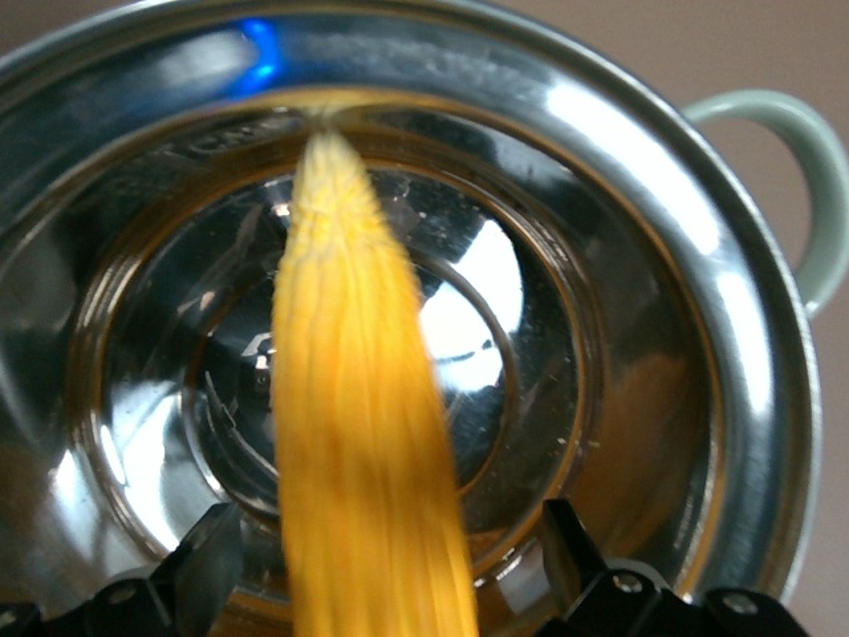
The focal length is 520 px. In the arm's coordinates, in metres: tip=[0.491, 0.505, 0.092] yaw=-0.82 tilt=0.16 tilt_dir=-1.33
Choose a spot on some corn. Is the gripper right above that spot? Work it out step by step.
Corn: at (365, 438)
Spot straight below the gripper: (394, 507)
Error right in the picture ≈ -0.009 m
Error up in the picture ≈ 0.033 m
Picture right, in the arm's axes = (cos(yaw), sin(yaw)) = (cos(-0.82), sin(-0.82)) = (0.682, -0.731)
Picture up, in the arm's axes = (-sin(yaw), cos(yaw)) = (0.731, 0.682)
Move = error right × picture right + error up × picture up = -0.009 × (0.682, -0.731) + 0.033 × (0.731, 0.682) = (0.018, 0.029) m
Target = tip + move = (0.491, 0.505) + (0.018, 0.029) = (0.509, 0.534) m
Length of the move = √(0.018² + 0.029²) = 0.034 m
Lined up (within 0.02 m)? 0.034 ≥ 0.02, so no
